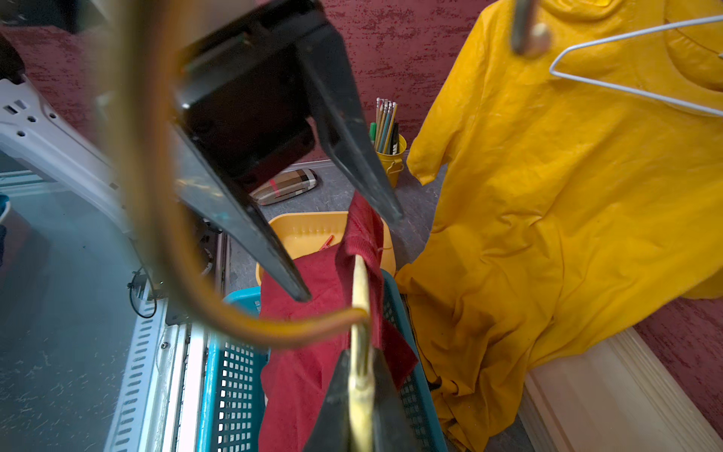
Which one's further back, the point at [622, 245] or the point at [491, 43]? point at [622, 245]
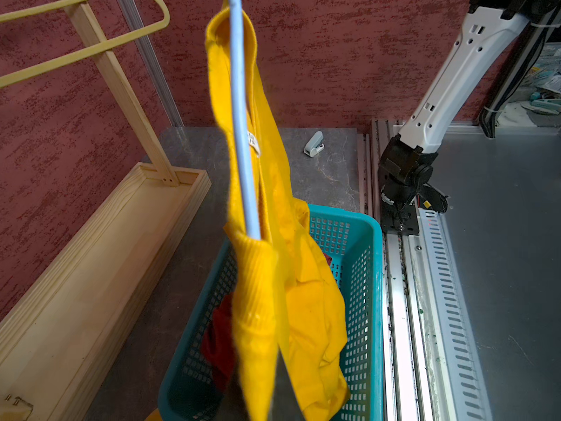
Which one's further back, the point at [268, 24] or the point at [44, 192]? point at [268, 24]
